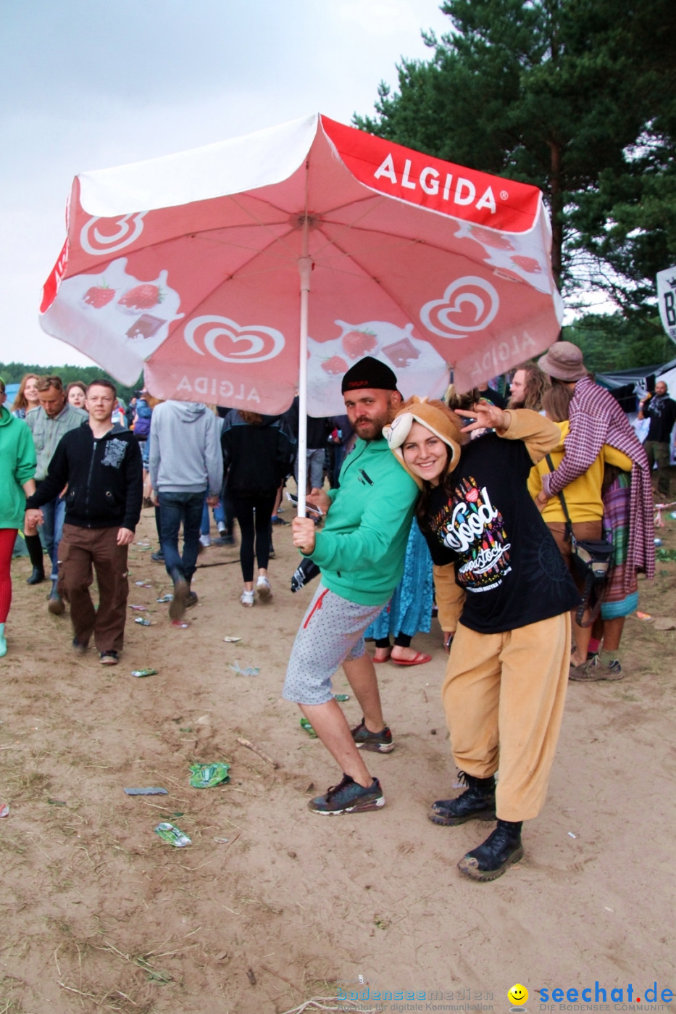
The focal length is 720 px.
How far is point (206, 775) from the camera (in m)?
3.693
